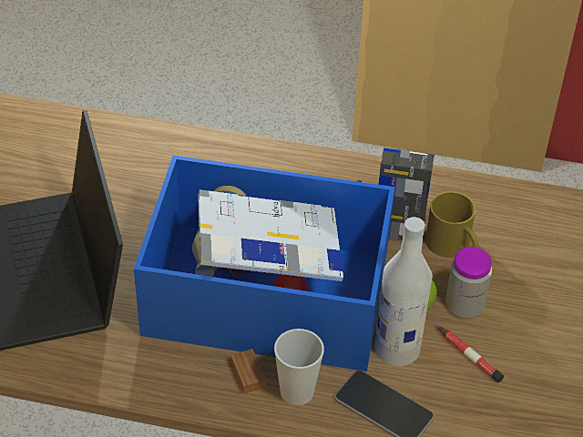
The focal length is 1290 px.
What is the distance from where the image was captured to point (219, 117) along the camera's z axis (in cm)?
386.9

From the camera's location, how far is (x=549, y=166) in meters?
3.76

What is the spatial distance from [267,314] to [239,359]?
0.331 feet

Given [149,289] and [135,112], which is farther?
[135,112]

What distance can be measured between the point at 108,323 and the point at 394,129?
176.8cm

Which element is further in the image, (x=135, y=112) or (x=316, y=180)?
(x=135, y=112)

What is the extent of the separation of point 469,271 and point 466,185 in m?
0.34

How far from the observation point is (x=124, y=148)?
2.44 m

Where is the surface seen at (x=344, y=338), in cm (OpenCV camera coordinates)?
(8.5, 19.0, 204.8)

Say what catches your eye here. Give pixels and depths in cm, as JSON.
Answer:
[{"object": "bottle", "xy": [404, 299], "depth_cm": 198.7}, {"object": "block", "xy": [248, 370], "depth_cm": 207.1}]

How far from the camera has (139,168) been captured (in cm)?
240.5

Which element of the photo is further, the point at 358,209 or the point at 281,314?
the point at 358,209

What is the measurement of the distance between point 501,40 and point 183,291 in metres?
1.68

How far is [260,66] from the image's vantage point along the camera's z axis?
403.3 centimetres

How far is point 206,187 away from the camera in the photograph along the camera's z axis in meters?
2.22

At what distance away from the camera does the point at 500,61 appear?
3483 millimetres

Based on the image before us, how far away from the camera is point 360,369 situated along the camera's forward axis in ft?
6.89

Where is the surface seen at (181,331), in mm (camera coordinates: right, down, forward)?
(-180, 186, 2111)
